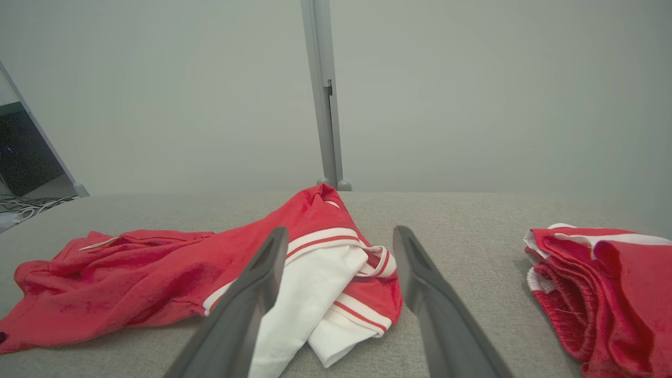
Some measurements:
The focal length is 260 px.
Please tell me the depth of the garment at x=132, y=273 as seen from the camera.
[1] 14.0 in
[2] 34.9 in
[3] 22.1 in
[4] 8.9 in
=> [4] 8.9 in
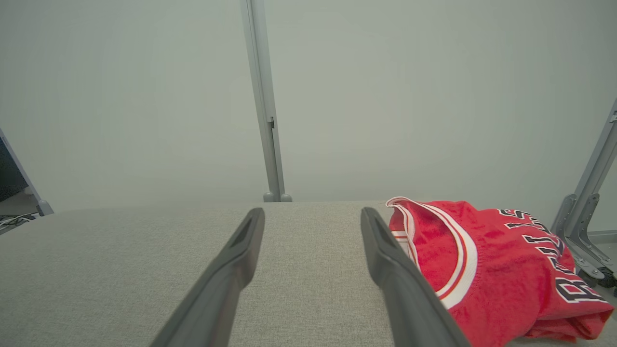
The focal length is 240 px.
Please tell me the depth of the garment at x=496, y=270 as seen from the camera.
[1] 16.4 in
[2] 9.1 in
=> [2] 9.1 in
